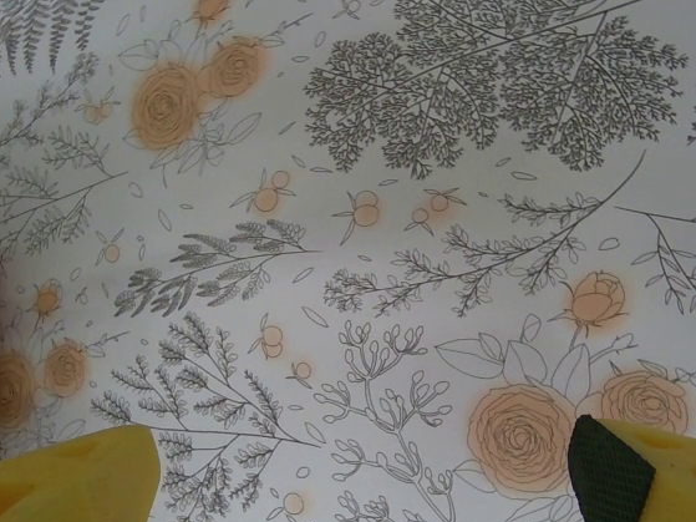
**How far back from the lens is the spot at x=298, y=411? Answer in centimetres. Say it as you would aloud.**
twenty-one centimetres

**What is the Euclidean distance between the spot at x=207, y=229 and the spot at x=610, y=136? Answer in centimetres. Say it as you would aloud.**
seventeen centimetres

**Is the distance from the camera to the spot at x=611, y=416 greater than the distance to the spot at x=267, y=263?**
no

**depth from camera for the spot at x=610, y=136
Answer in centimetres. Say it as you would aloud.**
seventeen centimetres

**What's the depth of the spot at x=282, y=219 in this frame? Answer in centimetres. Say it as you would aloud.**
twenty-two centimetres

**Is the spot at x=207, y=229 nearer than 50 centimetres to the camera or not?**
yes

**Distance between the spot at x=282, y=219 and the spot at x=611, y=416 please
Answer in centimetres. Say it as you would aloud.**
fifteen centimetres

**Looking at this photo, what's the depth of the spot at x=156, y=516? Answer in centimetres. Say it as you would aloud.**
twenty-two centimetres

